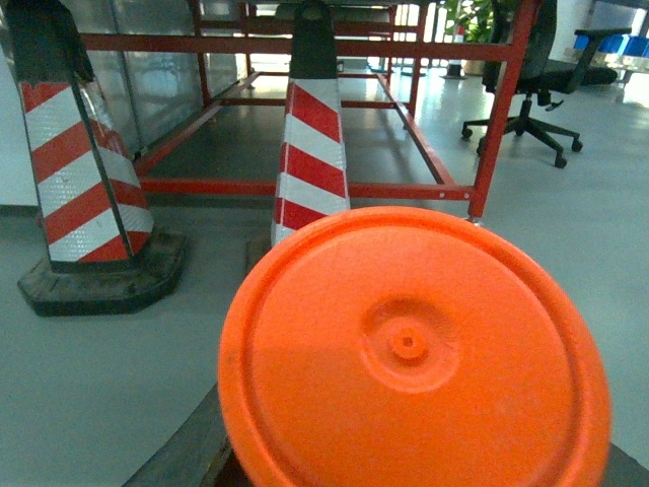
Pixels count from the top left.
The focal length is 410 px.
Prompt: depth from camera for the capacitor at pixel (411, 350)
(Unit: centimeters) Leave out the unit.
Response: 6.6

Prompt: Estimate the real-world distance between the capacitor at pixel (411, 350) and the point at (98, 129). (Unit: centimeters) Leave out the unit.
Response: 102.4

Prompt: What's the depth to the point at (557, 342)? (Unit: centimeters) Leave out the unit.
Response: 6.2

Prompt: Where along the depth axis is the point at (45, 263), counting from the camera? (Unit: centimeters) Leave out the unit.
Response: 102.4

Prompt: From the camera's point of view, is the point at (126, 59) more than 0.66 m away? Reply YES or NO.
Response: YES

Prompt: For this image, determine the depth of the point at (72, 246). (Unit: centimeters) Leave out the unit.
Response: 95.8

